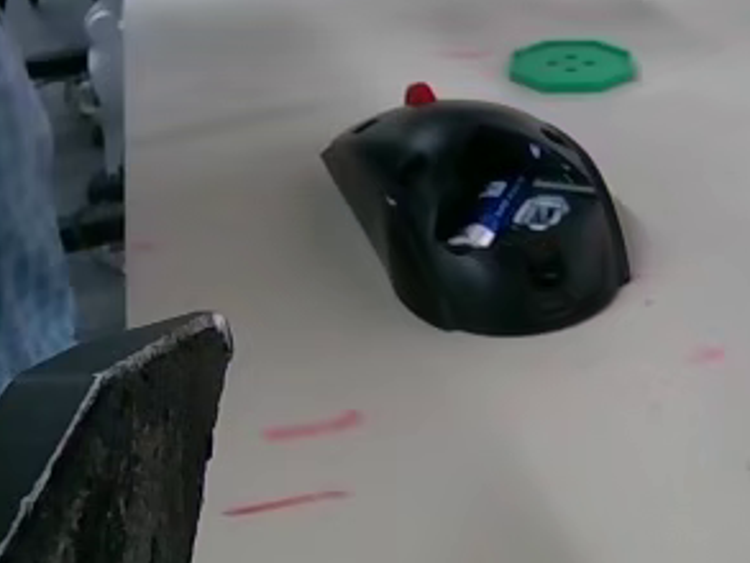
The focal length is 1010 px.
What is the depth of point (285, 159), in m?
0.33
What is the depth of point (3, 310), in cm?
104.6
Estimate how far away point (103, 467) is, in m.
0.07
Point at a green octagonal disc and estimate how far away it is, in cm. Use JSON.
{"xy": [561, 67], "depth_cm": 37.6}
